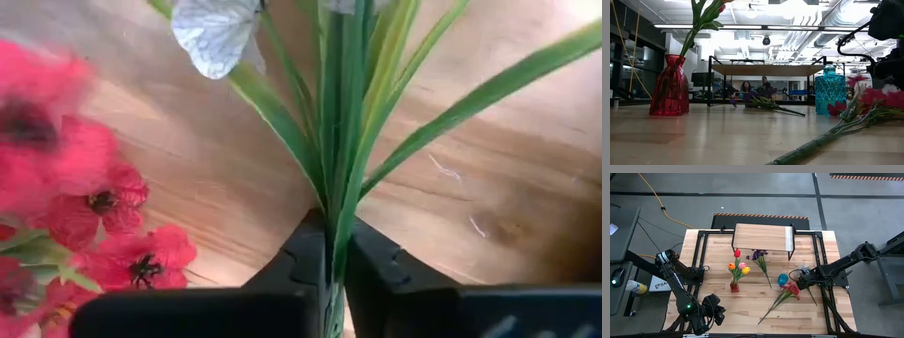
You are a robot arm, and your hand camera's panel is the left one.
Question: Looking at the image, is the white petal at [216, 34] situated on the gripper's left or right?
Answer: left

